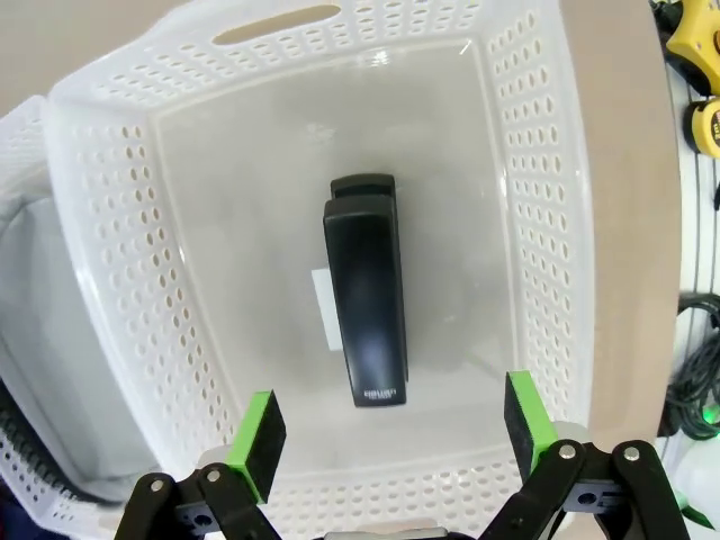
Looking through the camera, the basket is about 17.7 centimetres away.
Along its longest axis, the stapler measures 11.6 centimetres.
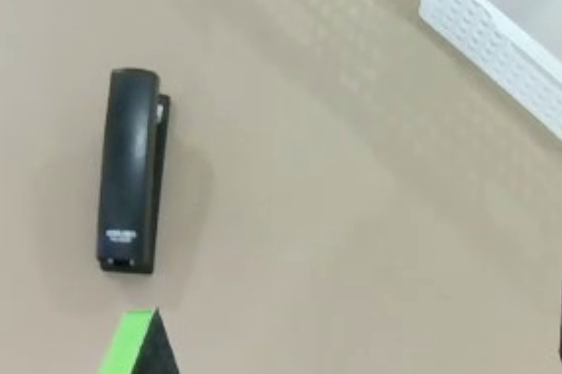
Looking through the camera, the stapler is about 39.8 centimetres away.
